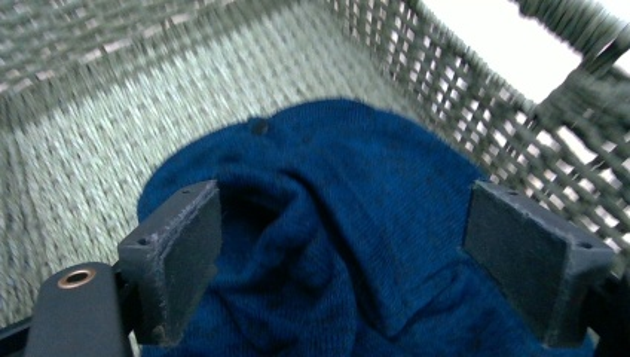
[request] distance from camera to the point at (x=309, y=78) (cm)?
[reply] Around 24.0cm.
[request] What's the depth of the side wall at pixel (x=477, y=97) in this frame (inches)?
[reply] Around 6.7in.
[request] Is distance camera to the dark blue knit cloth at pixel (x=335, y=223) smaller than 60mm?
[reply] No.
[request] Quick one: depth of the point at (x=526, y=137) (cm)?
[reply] Around 15.5cm.
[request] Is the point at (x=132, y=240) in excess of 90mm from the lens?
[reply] No.
